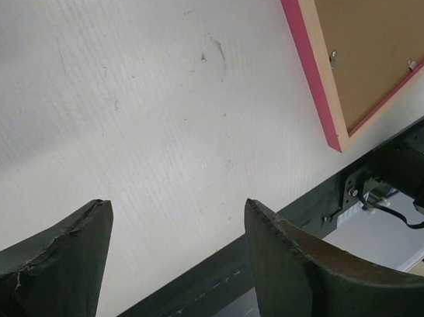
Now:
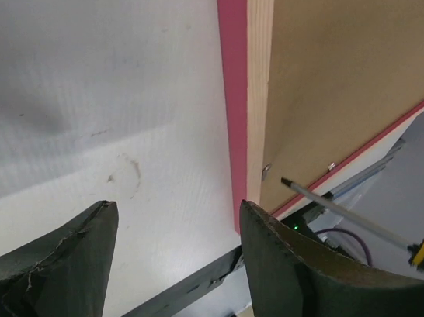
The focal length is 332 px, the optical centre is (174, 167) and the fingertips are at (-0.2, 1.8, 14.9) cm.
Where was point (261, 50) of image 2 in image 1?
out of view
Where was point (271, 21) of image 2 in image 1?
out of view
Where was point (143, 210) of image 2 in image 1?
[234, 97]
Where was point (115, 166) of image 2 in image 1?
[204, 45]
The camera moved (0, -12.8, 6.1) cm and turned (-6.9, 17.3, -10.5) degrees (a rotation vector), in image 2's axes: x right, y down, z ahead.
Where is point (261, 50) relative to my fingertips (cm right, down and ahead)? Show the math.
Same point in image 1: out of view, so can't triangulate
Depth ~ 16.5 cm
Right of the camera = (x - centre x) * depth / focal length = (261 - 174) * 16.5 / 332 = 4.3 cm
Down from the camera = (y - centre y) * depth / focal length = (50 - 167) * 16.5 / 332 = -5.8 cm
From the fingertips = (right, down, depth) - fingertips = (4.3, -5.8, 16.5) - (-0.2, 1.8, 14.9) = (4.5, -7.6, 1.6) cm
Is that point where the fingertips would close? no
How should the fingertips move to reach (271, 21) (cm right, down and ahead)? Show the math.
Same point in image 1: out of view, so can't triangulate
Depth ~ 15.5 cm
Right of the camera = (x - centre x) * depth / focal length = (271 - 174) * 15.5 / 332 = 4.5 cm
Down from the camera = (y - centre y) * depth / focal length = (21 - 167) * 15.5 / 332 = -6.8 cm
From the fingertips = (right, down, depth) - fingertips = (4.5, -6.8, 15.5) - (-0.2, 1.8, 14.9) = (4.7, -8.6, 0.6) cm
Is that point where the fingertips would close? no
